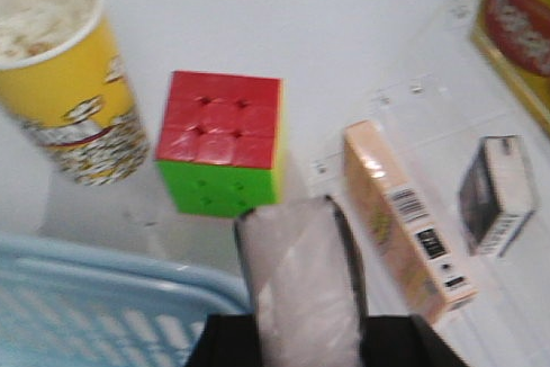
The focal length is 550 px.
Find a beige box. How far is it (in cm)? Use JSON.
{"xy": [429, 275], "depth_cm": 37.7}
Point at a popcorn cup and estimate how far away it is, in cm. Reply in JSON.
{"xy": [64, 89], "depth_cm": 36.9}
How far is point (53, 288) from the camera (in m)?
0.279
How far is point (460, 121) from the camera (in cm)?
52.9
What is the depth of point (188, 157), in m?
0.406
